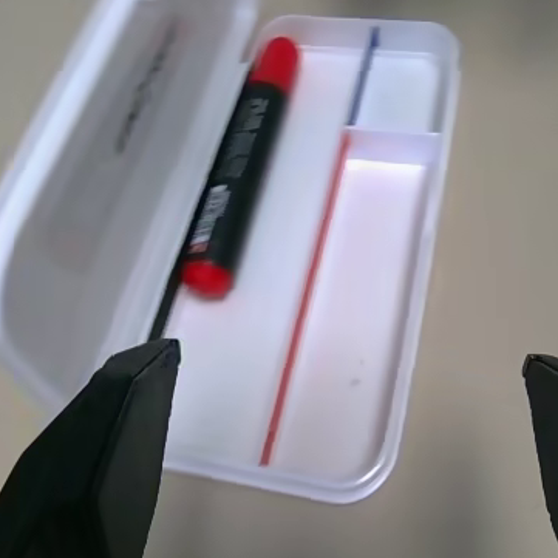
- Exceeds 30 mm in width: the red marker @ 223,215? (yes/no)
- no
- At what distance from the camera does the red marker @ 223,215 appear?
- 21.8 cm
